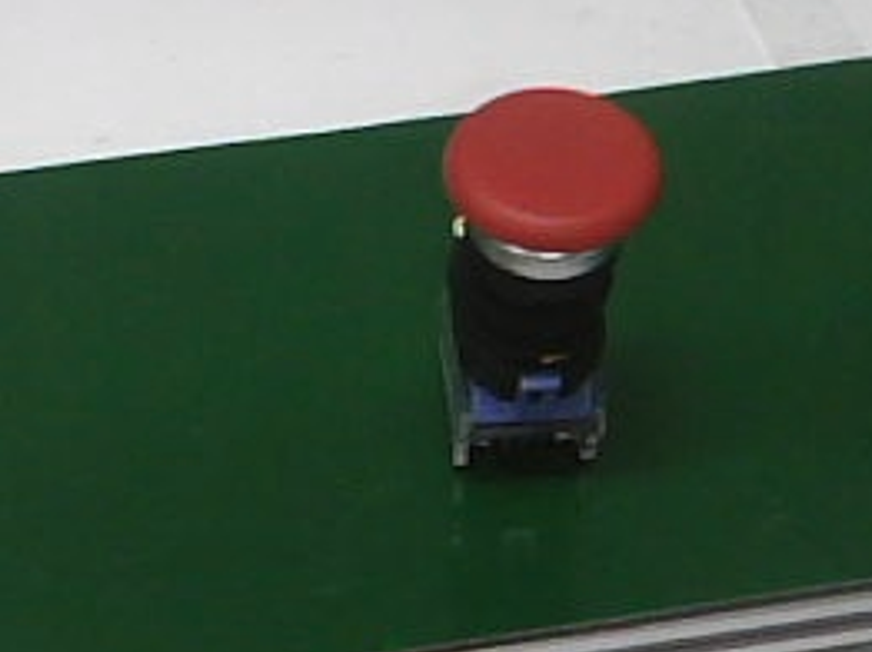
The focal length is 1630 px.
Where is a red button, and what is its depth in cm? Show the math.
Location: (550, 171)
Edge pixels: (444, 169), (663, 169)
Apparent size = 663 − 444 = 219 px
Actual size ≈ 3.8 cm
Distance from the camera = focal length × actual size ÷ apparent size = 1630 × 3.8 ÷ 219 = 28.3 cm
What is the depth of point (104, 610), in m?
0.322
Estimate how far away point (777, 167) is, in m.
0.389
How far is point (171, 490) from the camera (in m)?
0.339
